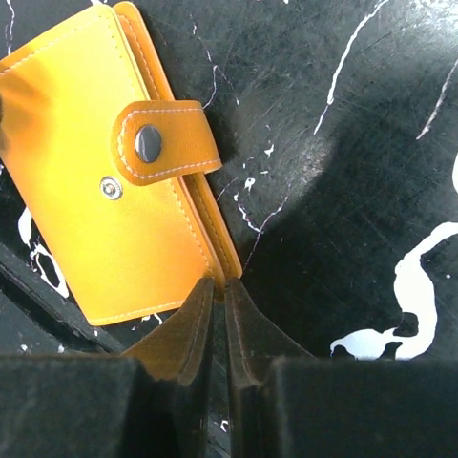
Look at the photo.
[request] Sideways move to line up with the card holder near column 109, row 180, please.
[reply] left: 0.038 m
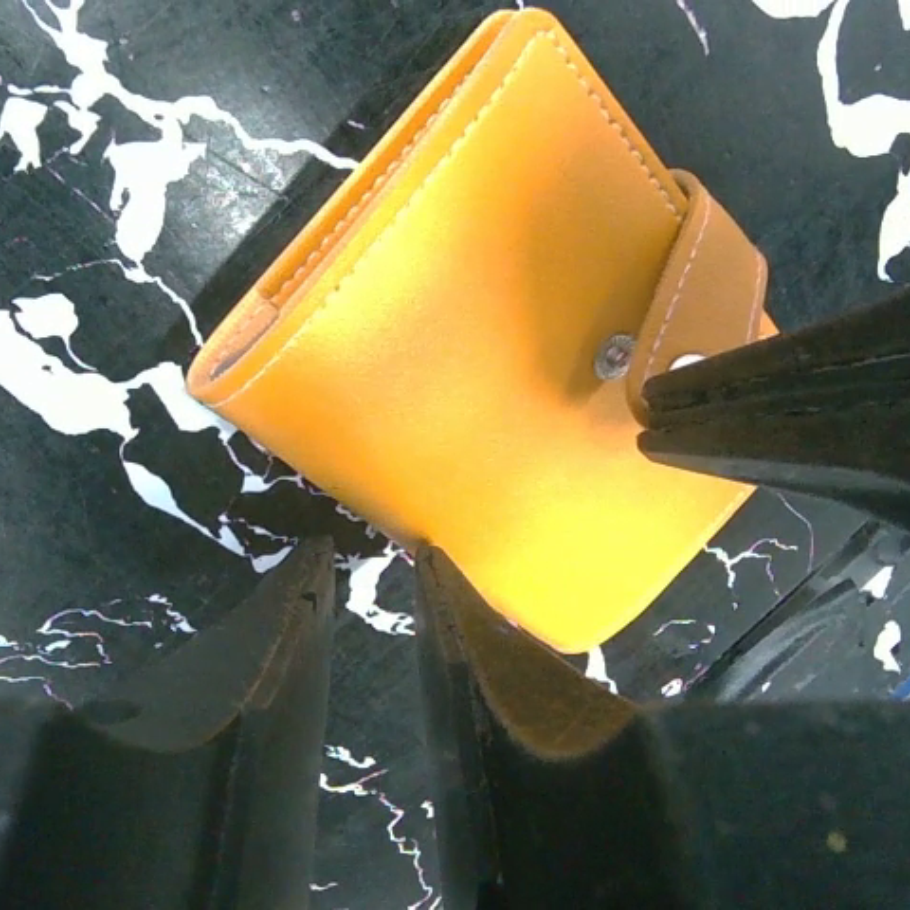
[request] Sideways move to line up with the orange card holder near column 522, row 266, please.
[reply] right: 0.024 m
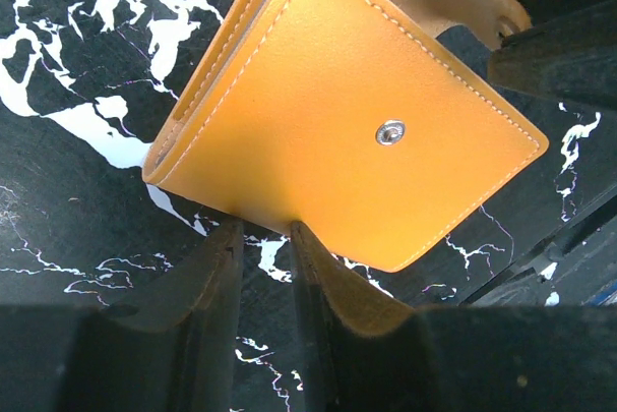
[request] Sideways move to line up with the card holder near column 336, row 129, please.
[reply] right: 0.021 m
